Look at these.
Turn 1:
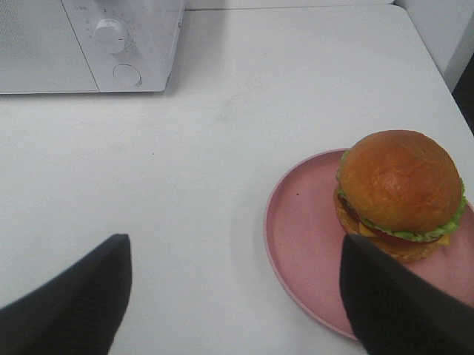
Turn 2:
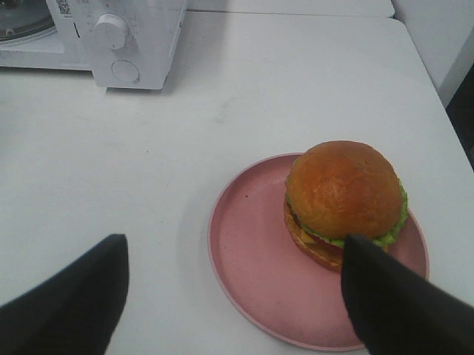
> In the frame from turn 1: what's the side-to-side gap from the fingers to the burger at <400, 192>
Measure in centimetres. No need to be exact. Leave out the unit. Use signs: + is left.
-14
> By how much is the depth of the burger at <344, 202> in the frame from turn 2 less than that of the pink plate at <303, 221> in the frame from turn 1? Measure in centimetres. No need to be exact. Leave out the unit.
10
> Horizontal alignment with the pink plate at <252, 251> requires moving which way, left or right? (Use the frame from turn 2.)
right
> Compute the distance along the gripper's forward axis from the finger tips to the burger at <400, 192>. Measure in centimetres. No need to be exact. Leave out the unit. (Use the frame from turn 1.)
18
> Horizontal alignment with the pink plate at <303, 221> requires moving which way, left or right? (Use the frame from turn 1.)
right
